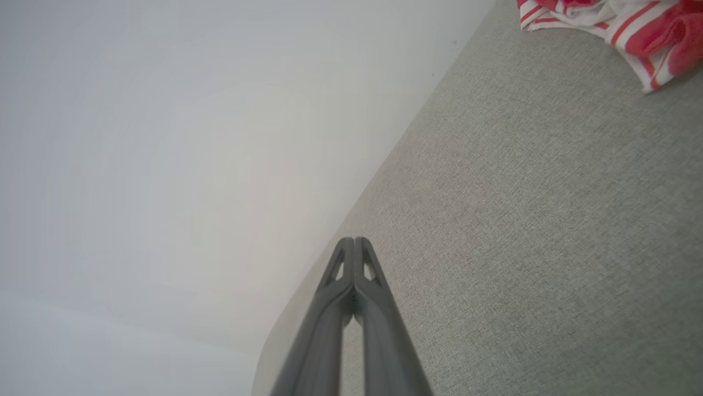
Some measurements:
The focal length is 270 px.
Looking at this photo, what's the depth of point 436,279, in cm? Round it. 21 cm
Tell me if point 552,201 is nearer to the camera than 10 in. Yep
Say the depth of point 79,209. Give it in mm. 568 mm
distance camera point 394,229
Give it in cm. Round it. 29 cm
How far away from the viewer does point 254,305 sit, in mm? 856 mm
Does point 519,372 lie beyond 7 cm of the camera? Yep
